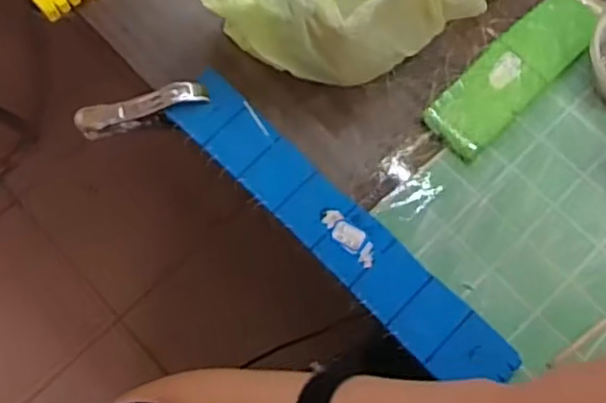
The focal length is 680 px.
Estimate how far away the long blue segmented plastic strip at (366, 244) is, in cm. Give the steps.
Opposite edges: (200, 105), (499, 381)
Actual span: about 32.5 cm
Span in the image = sqrt((499 - 200)^2 + (381 - 105)^2) = 407 px
Distance = focal length * actual span / span in the image = 680 * 32.5 / 407 = 54.3 cm
